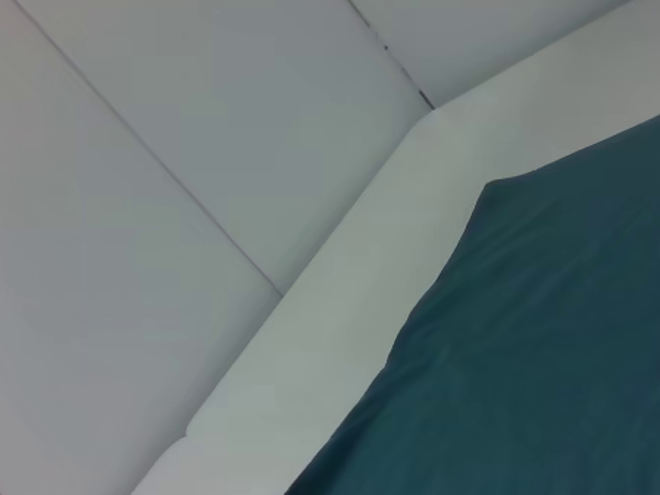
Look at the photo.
How much farther into the scene does the surface at <310, 112> lie than the surface at <569, 426>?
A) 15 in
B) 26 in
C) 9 in
B
The surface at <202, 425> or the surface at <478, 11>, which one's closer?
A) the surface at <478, 11>
B) the surface at <202, 425>
B
What depth would a depth sensor at the camera report for the surface at <94, 127>?
A) 38 in
B) 83 in
A
Give me the range from the camera to the surface at <327, 265>.
A) 40 in
B) 71 in
C) 23 in
A
Depth of the surface at <19, 75> from the viewer?
A) 78 in
B) 36 in
B
Find the real distance, not the image one, between the surface at <94, 127> and the surface at <478, 11>.
A) 11 in
B) 6 in
C) 19 in
C
